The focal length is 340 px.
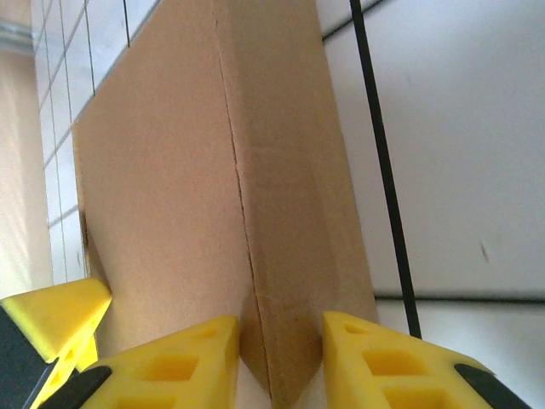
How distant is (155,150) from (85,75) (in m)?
0.306

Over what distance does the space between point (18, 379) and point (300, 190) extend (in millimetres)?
134

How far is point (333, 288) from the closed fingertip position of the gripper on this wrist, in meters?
0.022

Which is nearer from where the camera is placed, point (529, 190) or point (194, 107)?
point (529, 190)

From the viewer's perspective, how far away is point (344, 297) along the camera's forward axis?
0.107 metres

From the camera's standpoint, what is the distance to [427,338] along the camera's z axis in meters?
0.106

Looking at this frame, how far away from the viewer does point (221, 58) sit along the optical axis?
0.100 metres

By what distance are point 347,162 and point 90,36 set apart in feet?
1.148

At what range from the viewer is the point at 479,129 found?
3.67 inches

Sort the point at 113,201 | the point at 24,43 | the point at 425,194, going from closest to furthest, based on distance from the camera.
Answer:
1. the point at 425,194
2. the point at 113,201
3. the point at 24,43

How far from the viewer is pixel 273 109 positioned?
0.104 m

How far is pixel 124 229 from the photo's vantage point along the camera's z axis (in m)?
0.159

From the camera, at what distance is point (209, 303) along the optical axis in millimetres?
104

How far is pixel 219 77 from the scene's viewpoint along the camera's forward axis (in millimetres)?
101

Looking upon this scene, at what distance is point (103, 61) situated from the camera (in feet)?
1.056

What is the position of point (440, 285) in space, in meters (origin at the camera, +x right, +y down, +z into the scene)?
(0.052, 0.024, 0.102)

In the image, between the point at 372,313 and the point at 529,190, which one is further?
the point at 372,313

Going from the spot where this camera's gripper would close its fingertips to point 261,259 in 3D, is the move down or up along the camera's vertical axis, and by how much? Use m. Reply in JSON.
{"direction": "up", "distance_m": 0.021}

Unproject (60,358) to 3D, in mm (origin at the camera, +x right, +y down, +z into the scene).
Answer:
(-88, 62, 138)

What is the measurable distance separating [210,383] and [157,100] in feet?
0.357

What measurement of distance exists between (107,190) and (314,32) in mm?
128

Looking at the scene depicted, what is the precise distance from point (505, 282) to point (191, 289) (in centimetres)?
9.3

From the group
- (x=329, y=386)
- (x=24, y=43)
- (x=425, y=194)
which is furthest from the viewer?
(x=24, y=43)

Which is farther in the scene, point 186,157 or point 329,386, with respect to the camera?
point 186,157

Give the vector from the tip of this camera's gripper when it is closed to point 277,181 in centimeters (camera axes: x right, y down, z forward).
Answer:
(-0.1, -4.2, 0.5)

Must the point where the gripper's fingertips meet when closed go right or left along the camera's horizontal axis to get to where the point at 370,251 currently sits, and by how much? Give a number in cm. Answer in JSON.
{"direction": "right", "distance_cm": 3.3}

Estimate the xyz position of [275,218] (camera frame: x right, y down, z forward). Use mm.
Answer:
(1, 3, 94)
